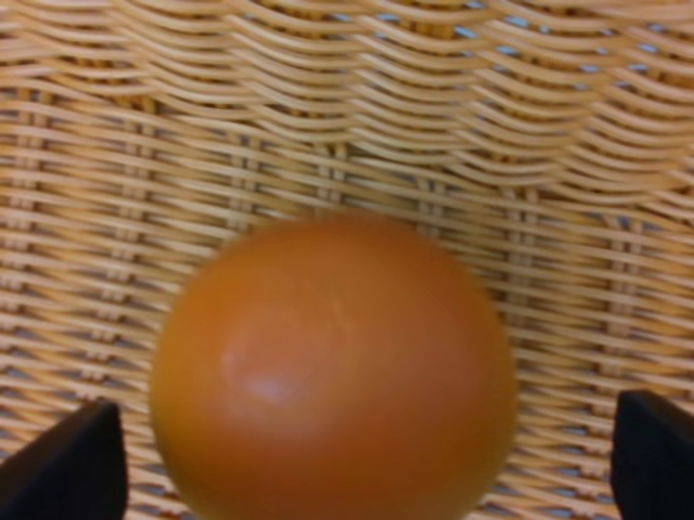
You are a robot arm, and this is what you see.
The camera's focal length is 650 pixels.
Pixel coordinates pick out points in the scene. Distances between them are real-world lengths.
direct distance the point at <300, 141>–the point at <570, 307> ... 8.0 centimetres
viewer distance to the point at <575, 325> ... 16.8 centimetres
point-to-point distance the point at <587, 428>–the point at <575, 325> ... 2.8 centimetres
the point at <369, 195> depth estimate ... 16.3 centimetres
